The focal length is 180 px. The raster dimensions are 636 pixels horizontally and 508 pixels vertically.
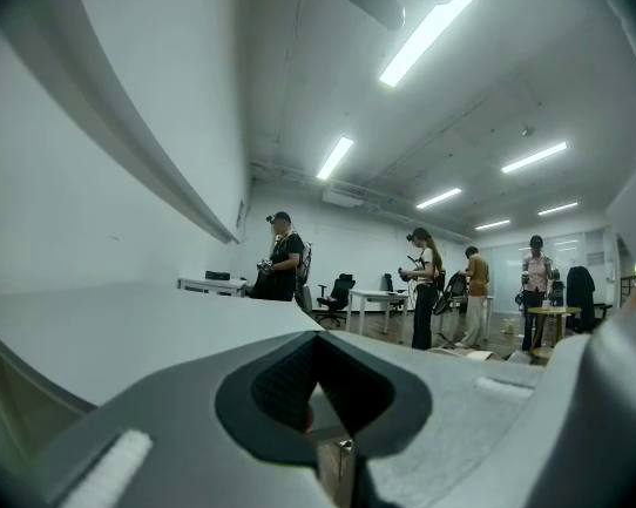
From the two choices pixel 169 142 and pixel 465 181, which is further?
pixel 465 181

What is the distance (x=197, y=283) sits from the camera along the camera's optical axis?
1.37 metres

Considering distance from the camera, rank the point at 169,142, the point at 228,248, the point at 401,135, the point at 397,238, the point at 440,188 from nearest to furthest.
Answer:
the point at 169,142
the point at 401,135
the point at 228,248
the point at 440,188
the point at 397,238

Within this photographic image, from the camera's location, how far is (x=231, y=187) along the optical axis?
2227 mm

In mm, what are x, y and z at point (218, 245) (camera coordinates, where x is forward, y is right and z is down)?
(2515, -1531, -114)

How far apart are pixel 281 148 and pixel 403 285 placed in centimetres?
476.9

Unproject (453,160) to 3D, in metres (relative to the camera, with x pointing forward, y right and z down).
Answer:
(2.887, 2.848, -1.914)

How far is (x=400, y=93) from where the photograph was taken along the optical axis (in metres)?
1.68

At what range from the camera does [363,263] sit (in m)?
4.58

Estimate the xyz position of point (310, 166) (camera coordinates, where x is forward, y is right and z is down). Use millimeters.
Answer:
(3578, -161, -1918)

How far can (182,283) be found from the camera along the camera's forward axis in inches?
51.89

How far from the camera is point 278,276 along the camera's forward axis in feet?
5.70

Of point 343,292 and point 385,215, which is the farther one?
point 385,215

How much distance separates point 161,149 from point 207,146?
647 millimetres

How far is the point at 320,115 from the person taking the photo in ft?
7.35

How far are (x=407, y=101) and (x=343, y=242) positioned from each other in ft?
10.71

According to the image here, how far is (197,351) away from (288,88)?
2.81m

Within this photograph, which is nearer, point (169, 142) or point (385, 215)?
point (169, 142)

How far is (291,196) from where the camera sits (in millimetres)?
4149

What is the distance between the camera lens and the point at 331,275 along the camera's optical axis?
426.6 cm

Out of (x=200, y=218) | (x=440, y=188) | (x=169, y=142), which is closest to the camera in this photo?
(x=169, y=142)

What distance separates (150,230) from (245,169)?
100.61 inches

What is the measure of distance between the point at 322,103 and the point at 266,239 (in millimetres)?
2865
